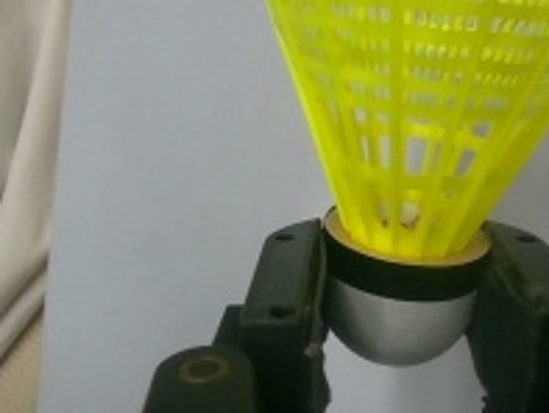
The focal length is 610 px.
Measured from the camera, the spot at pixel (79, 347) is 193 mm away.
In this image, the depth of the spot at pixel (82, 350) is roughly 193 mm.
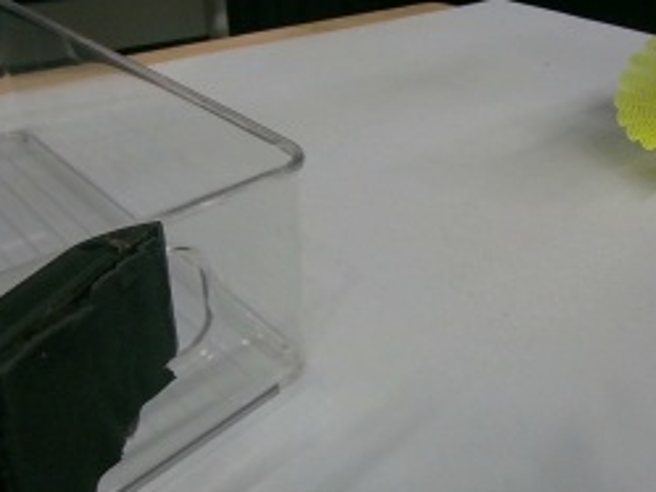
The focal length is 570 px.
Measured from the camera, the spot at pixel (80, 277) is 76 mm away.
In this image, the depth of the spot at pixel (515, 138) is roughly 344 mm.
